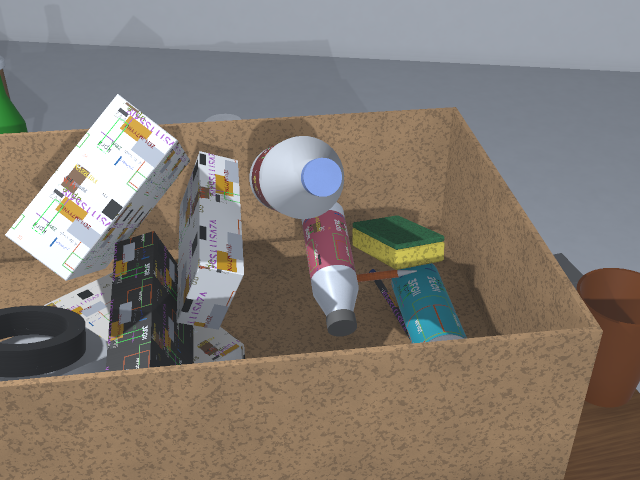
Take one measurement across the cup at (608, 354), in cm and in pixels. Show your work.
Real span ≈ 13.3 cm
Opposite edges: (608, 268), (608, 407)
Span in the image = 407 - 268 = 139 px
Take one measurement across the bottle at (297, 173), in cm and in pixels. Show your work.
Real span ≈ 7.2 cm
Opposite edges: (297, 137), (297, 217)
Span in the image = 217 - 137 = 80 px
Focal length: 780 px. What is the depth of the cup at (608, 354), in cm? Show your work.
Depth = focal length × real span / span in the image = 780 × 13.3 / 139 = 74.6 cm
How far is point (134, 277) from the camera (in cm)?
72.2
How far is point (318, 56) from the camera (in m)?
3.71
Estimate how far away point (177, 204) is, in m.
0.93
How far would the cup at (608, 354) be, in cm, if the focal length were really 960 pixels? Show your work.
Depth = focal length × real span / span in the image = 960 × 13.3 / 139 = 91.9 cm
